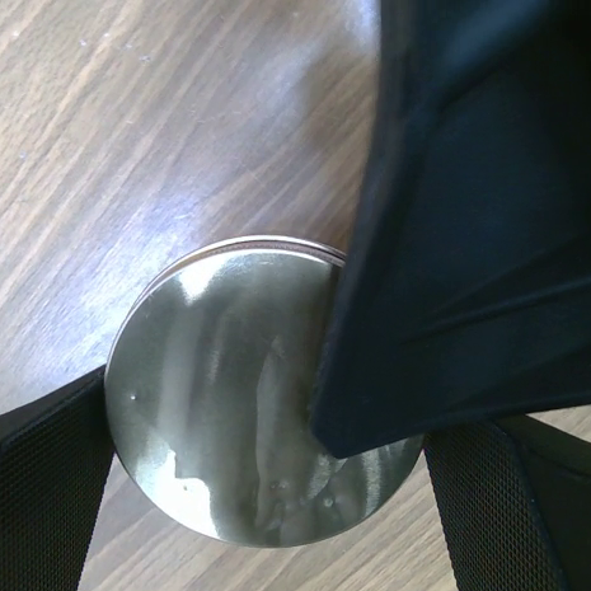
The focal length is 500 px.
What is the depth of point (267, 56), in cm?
17.2
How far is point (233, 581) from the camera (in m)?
0.217
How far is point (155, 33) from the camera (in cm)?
17.2
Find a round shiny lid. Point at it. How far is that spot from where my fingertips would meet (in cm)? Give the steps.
Where the fingertips would meet: pixel (266, 373), depth ≈ 14.9 cm
Round shiny lid: pixel (212, 365), depth ≈ 12.0 cm
Ahead = object depth - fingertip depth = 12.0 - 14.9 = -2.9 cm
Right of the fingertips ≈ -1.2 cm
Down from the fingertips ≈ -0.6 cm
Distance = √(ahead² + right² + down²) = √((-2.9)² + (-1.2)² + (-0.6)²) = 3.2 cm
